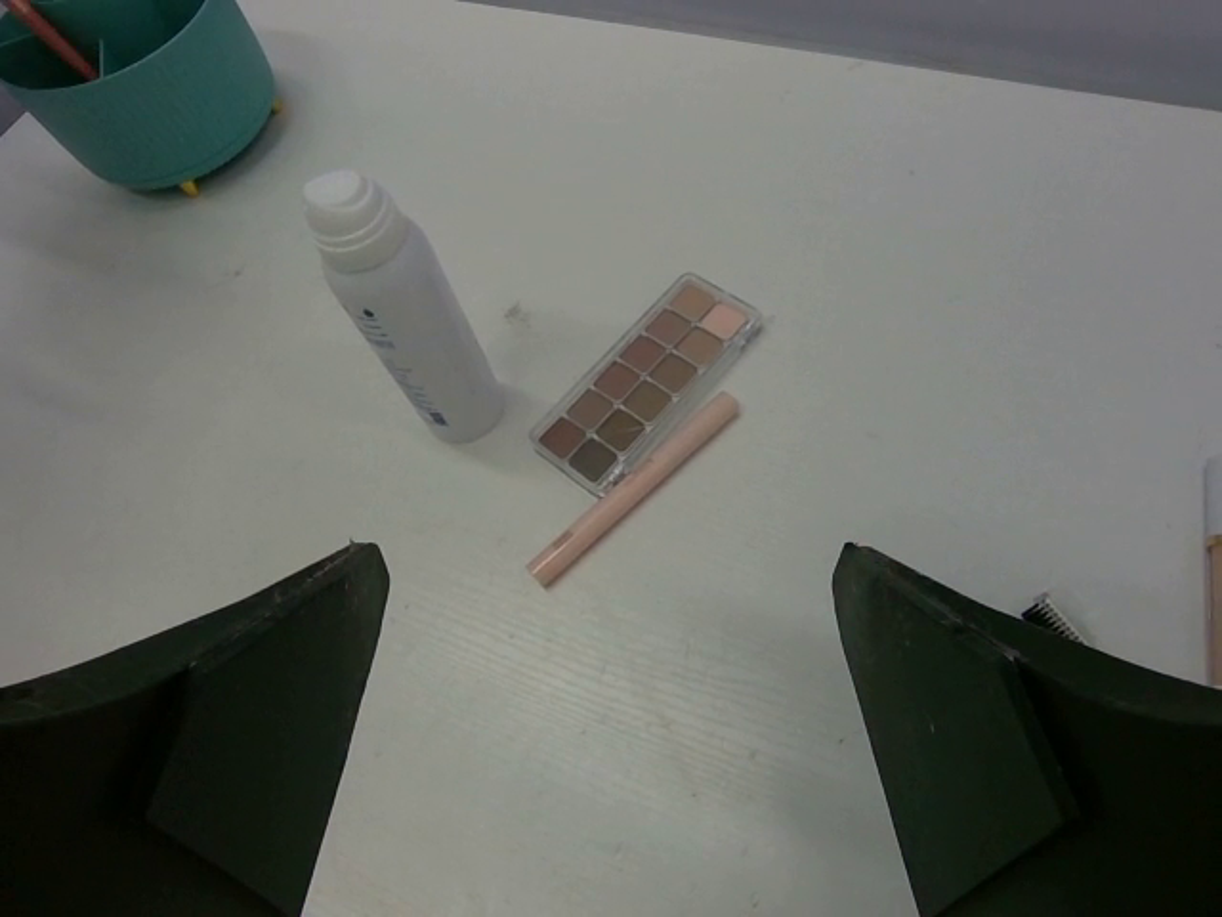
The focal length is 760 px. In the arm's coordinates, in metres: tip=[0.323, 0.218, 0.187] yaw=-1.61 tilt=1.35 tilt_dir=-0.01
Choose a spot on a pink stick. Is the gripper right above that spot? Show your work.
Pink stick: at (634, 488)
Going straight down, the gripper lands at: (671, 718)
Gap right in the image ~ -0.013 m
Gap up in the image ~ 0.104 m
Image right, in the arm's axes = (cos(yaw), sin(yaw)) = (cos(-1.61), sin(-1.61)) = (-0.039, -0.999)
Image up, in the arm's axes = (-sin(yaw), cos(yaw)) = (0.999, -0.039)
Move = gap right * image right + gap up * image up = -0.013 * (-0.039, -0.999) + 0.104 * (0.999, -0.039) = (0.104, 0.009) m
Target = tip + move = (0.323, 0.218) + (0.104, 0.009) = (0.427, 0.227) m
Distance to move = sqrt(0.104**2 + 0.009**2) = 0.104 m
Lined up (within 0.02 m)? 0.104 >= 0.02, so no
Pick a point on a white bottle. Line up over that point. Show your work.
White bottle: at (398, 308)
Going straight down, the gripper lands at: (671, 718)
Gap right in the image ~ -0.096 m
Gap up in the image ~ 0.139 m
Image right, in the arm's axes = (cos(yaw), sin(yaw)) = (cos(-1.61), sin(-1.61)) = (-0.039, -0.999)
Image up, in the arm's axes = (-sin(yaw), cos(yaw)) = (0.999, -0.039)
Move = gap right * image right + gap up * image up = -0.096 * (-0.039, -0.999) + 0.139 * (0.999, -0.039) = (0.143, 0.090) m
Target = tip + move = (0.323, 0.218) + (0.143, 0.090) = (0.466, 0.308) m
Distance to move = sqrt(0.143**2 + 0.090**2) = 0.169 m
Lined up already (within 0.02 m)? 0.169 >= 0.02, so no
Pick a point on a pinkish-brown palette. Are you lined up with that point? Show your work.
Pinkish-brown palette: at (650, 375)
Going straight down, the gripper lands at: (671, 718)
Gap right in the image ~ -0.005 m
Gap up in the image ~ 0.168 m
Image right, in the arm's axes = (cos(yaw), sin(yaw)) = (cos(-1.61), sin(-1.61)) = (-0.039, -0.999)
Image up, in the arm's axes = (-sin(yaw), cos(yaw)) = (0.999, -0.039)
Move = gap right * image right + gap up * image up = -0.005 * (-0.039, -0.999) + 0.168 * (0.999, -0.039) = (0.168, -0.002) m
Target = tip + move = (0.323, 0.218) + (0.168, -0.002) = (0.491, 0.216) m
Distance to move = sqrt(0.168**2 + (-0.002)**2) = 0.168 m
Lined up (within 0.02 m)? 0.168 >= 0.02, so no
